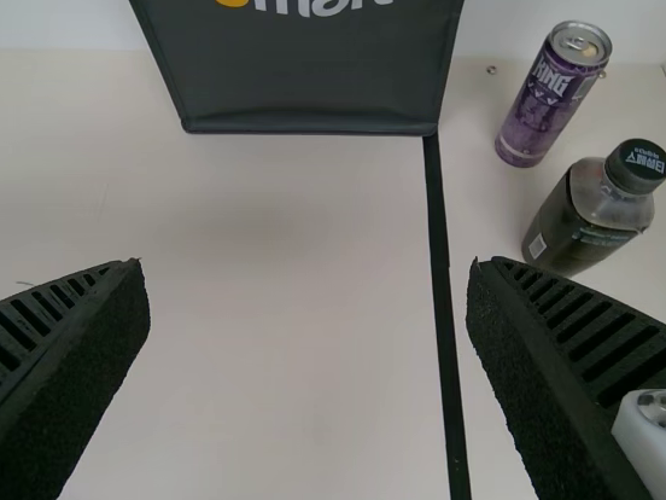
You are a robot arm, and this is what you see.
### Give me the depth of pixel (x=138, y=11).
400 millimeters

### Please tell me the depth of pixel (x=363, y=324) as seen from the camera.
453 millimeters

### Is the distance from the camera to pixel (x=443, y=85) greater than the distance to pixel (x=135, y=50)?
no

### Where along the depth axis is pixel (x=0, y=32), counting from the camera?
583 millimeters

